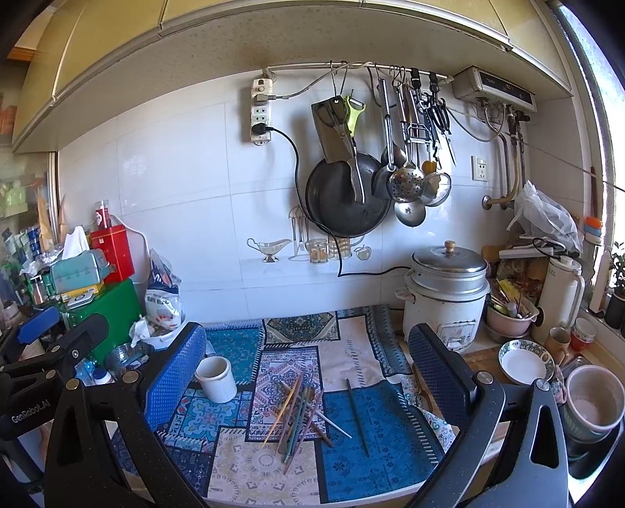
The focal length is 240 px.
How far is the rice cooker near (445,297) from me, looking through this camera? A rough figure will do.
Roughly 514 millimetres
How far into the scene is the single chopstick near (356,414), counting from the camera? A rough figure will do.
Roughly 449 millimetres
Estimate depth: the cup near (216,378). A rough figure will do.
Roughly 472 millimetres
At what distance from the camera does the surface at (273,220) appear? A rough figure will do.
Roughly 702 millimetres
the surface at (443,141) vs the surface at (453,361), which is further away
The surface at (443,141)
